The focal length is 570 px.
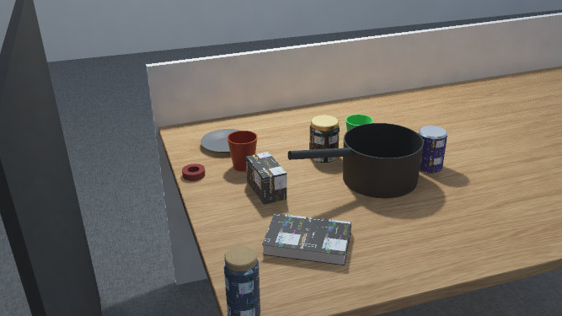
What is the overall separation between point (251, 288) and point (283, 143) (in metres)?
0.742

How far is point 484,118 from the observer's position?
6.047 feet

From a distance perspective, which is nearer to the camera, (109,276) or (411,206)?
(411,206)

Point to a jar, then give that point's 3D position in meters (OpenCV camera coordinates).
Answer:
[242, 285], at (-0.069, 0.226, 1.011)

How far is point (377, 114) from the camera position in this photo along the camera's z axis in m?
1.883

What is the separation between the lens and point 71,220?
1513 millimetres

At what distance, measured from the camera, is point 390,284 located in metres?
1.160

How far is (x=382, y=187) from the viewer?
1424mm

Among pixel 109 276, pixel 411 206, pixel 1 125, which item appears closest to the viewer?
pixel 1 125

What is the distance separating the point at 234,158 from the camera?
60.92 inches

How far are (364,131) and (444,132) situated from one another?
0.206m

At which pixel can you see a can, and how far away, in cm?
(432, 148), 150.4 cm

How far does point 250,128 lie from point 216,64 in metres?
0.225

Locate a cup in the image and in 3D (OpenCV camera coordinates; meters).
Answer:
[242,149], at (-0.103, -0.022, 1.522)

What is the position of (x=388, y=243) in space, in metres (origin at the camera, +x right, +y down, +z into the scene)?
(0.238, 0.189, 1.280)

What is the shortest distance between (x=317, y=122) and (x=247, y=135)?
195 mm

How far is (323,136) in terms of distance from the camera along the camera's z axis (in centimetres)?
155.8

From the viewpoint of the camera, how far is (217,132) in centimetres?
174.6

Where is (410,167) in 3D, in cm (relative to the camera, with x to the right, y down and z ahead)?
(31.7, 2.3, 141.6)

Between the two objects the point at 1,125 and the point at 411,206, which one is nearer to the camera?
the point at 1,125
